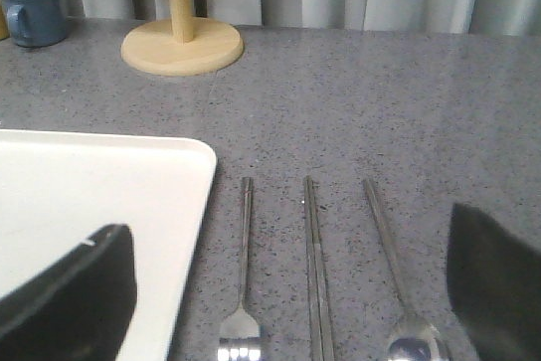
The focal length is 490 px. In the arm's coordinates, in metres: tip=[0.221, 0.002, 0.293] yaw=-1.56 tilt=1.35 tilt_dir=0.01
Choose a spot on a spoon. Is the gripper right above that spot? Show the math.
Spoon: pixel (418, 349)
Going straight down, the gripper lands: below the image
Offset right in the image ~ 0.072 m
Offset up in the image ~ 0.093 m
Image right, in the arm's axes = (cos(yaw), sin(yaw)) = (cos(-1.56), sin(-1.56)) = (0.011, -1.000)
Image up, in the arm's axes = (-sin(yaw), cos(yaw)) = (1.000, 0.011)
Move = offset right * image right + offset up * image up = 0.072 * (0.011, -1.000) + 0.093 * (1.000, 0.011) = (0.094, -0.071) m
New position = tip + move = (0.221, 0.002) + (0.094, -0.071) = (0.315, -0.069) m
Length of the move = sqrt(0.094**2 + (-0.071)**2) = 0.118 m
Lined up (within 0.02 m)? 0.118 >= 0.02, so no
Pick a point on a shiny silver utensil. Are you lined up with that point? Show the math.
Shiny silver utensil: pixel (322, 352)
Going straight down, the gripper lands: below the image
Offset right in the image ~ 0.015 m
Offset up in the image ~ 0.090 m
Image right, in the arm's axes = (cos(yaw), sin(yaw)) = (cos(-1.56), sin(-1.56)) = (0.011, -1.000)
Image up, in the arm's axes = (-sin(yaw), cos(yaw)) = (1.000, 0.011)
Move = offset right * image right + offset up * image up = 0.015 * (0.011, -1.000) + 0.090 * (1.000, 0.011) = (0.090, -0.014) m
New position = tip + move = (0.221, 0.002) + (0.090, -0.014) = (0.311, -0.012) m
Length of the move = sqrt(0.090**2 + (-0.014)**2) = 0.091 m
Lined up (within 0.02 m)? 0.091 >= 0.02, so no
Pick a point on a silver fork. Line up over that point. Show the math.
Silver fork: pixel (239, 347)
Going straight down, the gripper lands: below the image
Offset right in the image ~ -0.034 m
Offset up in the image ~ 0.091 m
Image right, in the arm's axes = (cos(yaw), sin(yaw)) = (cos(-1.56), sin(-1.56)) = (0.011, -1.000)
Image up, in the arm's axes = (-sin(yaw), cos(yaw)) = (1.000, 0.011)
Move = offset right * image right + offset up * image up = -0.034 * (0.011, -1.000) + 0.091 * (1.000, 0.011) = (0.091, 0.035) m
New position = tip + move = (0.221, 0.002) + (0.091, 0.035) = (0.312, 0.037) m
Length of the move = sqrt(0.091**2 + 0.035**2) = 0.097 m
Lined up to begin with (within 0.02 m)? 0.097 >= 0.02, so no
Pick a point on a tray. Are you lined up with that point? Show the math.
Tray: pixel (46, 188)
Going straight down, the gripper lands: below the image
Offset right in the image ~ -0.199 m
Offset up in the image ~ 0.221 m
Image right, in the arm's axes = (cos(yaw), sin(yaw)) = (cos(-1.56), sin(-1.56)) = (0.011, -1.000)
Image up, in the arm's axes = (-sin(yaw), cos(yaw)) = (1.000, 0.011)
Move = offset right * image right + offset up * image up = -0.199 * (0.011, -1.000) + 0.221 * (1.000, 0.011) = (0.219, 0.201) m
New position = tip + move = (0.221, 0.002) + (0.219, 0.201) = (0.440, 0.203) m
Length of the move = sqrt(0.219**2 + 0.201**2) = 0.297 m
Lined up (within 0.02 m)? 0.297 >= 0.02, so no
